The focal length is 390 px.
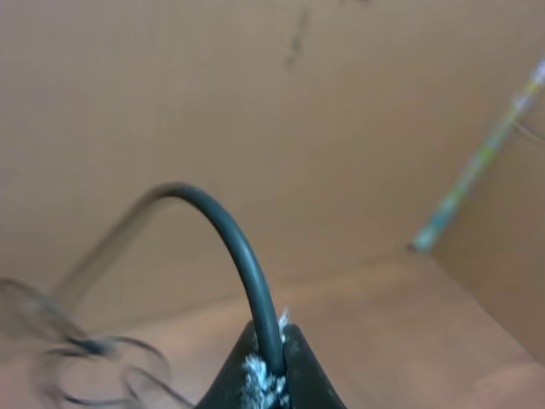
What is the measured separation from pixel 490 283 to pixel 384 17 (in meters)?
0.801

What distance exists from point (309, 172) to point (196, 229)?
227 millimetres

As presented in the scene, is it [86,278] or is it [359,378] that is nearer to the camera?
[86,278]

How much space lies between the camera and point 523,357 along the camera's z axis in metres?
0.951

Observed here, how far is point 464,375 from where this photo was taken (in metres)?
0.856

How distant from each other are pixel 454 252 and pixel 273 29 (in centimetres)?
89.9

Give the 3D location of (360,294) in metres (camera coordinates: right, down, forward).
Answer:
(0.219, 0.223, 0.971)

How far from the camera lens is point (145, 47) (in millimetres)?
436

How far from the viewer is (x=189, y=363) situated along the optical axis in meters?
0.711

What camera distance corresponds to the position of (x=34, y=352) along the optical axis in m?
0.649

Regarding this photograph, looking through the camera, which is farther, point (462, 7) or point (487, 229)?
point (487, 229)

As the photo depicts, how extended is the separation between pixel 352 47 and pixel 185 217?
36.6 centimetres

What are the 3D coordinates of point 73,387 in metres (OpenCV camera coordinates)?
(-0.317, 0.291, 0.627)

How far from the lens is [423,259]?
1163mm

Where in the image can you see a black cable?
(241, 254)

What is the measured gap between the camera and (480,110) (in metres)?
0.880

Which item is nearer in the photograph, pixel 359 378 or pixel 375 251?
pixel 359 378

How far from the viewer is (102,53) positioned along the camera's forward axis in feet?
1.372
